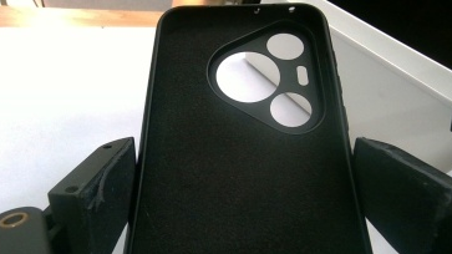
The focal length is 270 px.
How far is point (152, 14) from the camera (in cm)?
45.7
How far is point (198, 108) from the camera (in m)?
0.101
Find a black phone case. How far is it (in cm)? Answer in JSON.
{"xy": [247, 229], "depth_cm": 8.2}
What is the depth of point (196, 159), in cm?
9.2
